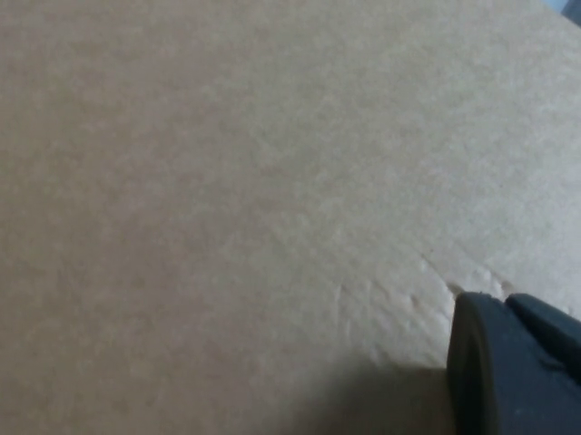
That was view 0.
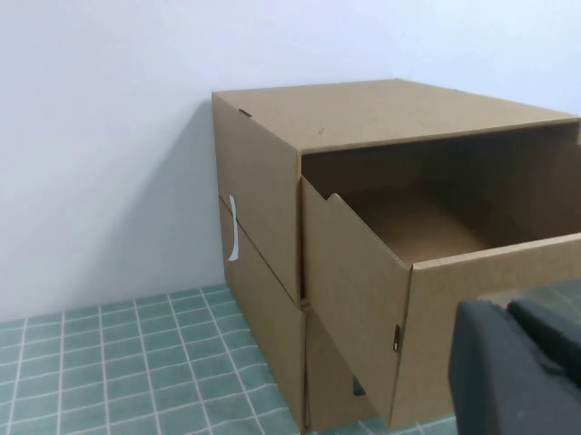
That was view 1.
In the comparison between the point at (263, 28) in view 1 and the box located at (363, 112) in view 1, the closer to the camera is the box located at (363, 112) in view 1.
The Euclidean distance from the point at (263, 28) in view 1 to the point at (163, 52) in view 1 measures 12.4 cm.
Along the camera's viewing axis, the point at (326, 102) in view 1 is 60.3 cm out.
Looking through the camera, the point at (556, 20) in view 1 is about 80.3 cm away.
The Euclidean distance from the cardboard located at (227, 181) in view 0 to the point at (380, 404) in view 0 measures 7.1 cm.
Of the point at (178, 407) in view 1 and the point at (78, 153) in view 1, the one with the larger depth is the point at (78, 153) in view 1.
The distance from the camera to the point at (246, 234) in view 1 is 62.3 cm.
